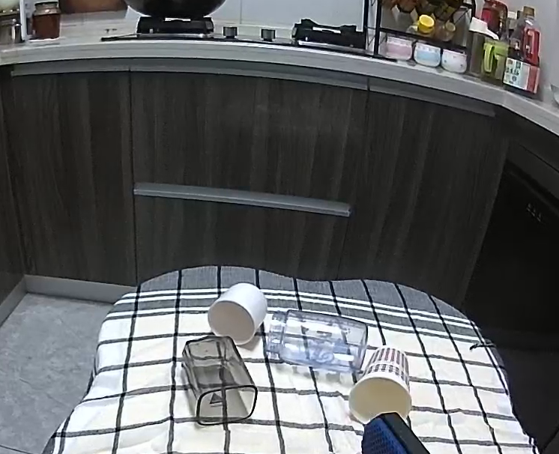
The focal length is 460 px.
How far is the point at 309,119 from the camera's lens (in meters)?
1.150

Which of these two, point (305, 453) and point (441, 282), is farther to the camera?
point (441, 282)

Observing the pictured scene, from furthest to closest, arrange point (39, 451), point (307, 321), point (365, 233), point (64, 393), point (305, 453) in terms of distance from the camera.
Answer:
point (365, 233) > point (64, 393) > point (39, 451) > point (307, 321) > point (305, 453)

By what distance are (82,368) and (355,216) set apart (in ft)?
2.820

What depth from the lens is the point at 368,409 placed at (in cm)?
50.2

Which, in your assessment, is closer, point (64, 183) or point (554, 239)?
point (554, 239)

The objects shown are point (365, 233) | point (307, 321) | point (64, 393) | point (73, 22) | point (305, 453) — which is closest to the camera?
point (305, 453)

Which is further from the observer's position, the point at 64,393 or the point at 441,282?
the point at 441,282

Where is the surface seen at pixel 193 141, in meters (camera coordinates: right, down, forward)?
(-0.215, -0.224, 1.169)

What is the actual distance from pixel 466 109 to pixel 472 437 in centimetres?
87.7

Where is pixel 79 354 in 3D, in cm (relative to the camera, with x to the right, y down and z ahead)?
(-56.2, 36.0, 118.4)

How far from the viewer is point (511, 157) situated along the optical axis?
110.8 centimetres

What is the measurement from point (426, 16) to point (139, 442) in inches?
56.09

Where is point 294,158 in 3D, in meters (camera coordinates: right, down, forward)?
(0.043, -0.177, 1.194)

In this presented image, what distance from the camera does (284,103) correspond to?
1.130 m

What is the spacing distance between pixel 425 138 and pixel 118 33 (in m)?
1.053

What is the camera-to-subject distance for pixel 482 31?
1289 mm

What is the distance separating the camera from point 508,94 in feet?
3.482

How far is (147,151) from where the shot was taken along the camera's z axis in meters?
1.177

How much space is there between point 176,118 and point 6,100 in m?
0.491

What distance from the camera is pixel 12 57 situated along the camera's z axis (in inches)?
40.31

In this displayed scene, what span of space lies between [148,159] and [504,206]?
3.142 ft

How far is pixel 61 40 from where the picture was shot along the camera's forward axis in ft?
3.983
